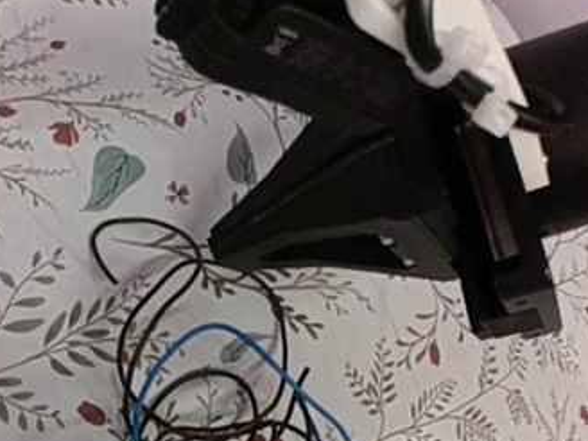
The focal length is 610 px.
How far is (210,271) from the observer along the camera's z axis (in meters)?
0.22

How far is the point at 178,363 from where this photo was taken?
19.8cm

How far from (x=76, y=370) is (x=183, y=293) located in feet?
0.16

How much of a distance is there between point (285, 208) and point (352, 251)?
31mm

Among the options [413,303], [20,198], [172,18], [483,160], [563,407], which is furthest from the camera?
[563,407]

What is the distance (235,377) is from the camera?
0.673 feet

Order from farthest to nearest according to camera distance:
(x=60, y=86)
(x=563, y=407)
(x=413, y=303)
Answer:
(x=563, y=407) > (x=413, y=303) > (x=60, y=86)

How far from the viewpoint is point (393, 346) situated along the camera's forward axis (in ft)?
0.84

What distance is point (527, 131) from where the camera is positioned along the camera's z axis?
13.2 centimetres

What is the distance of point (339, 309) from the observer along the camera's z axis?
0.25 m

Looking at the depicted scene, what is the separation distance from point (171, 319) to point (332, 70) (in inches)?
4.97

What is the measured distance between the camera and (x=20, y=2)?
0.24m

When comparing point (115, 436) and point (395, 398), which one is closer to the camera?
point (115, 436)

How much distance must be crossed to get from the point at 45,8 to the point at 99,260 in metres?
0.12

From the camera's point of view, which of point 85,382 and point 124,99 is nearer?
point 85,382

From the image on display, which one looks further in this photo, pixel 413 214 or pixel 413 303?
pixel 413 303

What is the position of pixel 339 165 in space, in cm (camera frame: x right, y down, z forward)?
(1.3, -1.5, 16.7)

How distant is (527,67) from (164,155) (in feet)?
0.47

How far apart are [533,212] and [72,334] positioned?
0.14m

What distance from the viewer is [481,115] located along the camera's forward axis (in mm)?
106

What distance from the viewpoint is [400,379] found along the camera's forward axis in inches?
9.80

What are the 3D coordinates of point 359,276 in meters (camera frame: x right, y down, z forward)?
(0.028, 0.024, 0.264)

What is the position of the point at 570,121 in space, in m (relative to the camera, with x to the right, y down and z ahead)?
(0.069, -0.026, 0.141)
